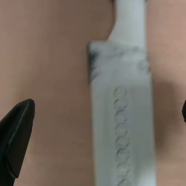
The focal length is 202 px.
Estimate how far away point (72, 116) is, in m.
0.172
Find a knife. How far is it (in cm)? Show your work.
Pixel: (124, 141)
Endpoints: (91, 111), (152, 107)
Span in pixels = sqrt((152 - 91)^2 + (111 - 107)^2) = 61 px
Actual span ≈ 5.2 cm
Distance from the camera = focal length * actual span / span in pixels = 202 * 5.2 / 61 = 17.2 cm
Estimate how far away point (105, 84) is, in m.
0.167
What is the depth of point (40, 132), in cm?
17.0
